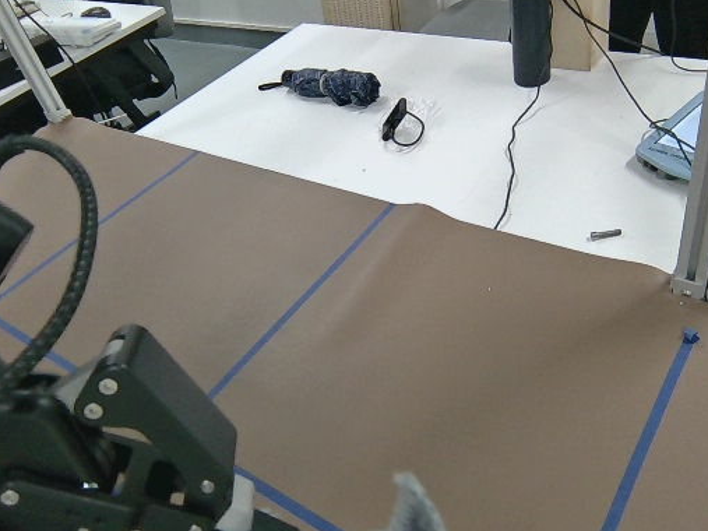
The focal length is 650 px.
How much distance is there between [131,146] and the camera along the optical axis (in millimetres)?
1160

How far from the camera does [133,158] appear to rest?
1.122 meters

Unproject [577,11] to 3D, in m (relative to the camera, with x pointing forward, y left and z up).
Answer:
(1.174, -0.414, 0.471)

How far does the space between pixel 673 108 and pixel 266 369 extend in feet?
2.739

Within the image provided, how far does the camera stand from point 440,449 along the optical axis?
0.576 metres

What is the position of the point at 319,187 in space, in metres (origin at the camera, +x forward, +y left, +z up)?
(0.934, 0.050, 0.112)

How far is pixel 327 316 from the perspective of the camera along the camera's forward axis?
734 mm

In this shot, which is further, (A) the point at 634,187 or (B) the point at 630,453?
(A) the point at 634,187

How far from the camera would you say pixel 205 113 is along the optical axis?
1.428m

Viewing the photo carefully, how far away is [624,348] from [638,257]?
0.266 m

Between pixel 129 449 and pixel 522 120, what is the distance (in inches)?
40.60

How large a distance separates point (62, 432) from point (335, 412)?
1.380ft

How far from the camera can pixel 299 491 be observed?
22.76 inches

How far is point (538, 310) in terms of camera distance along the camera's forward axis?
2.194ft

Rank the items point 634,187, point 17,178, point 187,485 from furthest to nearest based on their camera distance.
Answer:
point 17,178 > point 634,187 > point 187,485

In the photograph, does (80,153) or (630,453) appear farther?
(80,153)

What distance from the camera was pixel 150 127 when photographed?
143.6 centimetres

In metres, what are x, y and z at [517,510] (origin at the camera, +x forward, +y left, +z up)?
(0.518, -0.132, -0.199)

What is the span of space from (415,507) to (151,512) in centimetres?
11.6

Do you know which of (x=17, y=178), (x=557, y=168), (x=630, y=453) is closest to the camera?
(x=630, y=453)

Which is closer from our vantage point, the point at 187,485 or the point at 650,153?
the point at 187,485

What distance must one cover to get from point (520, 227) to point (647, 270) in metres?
0.274

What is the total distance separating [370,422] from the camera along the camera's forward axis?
0.613 metres
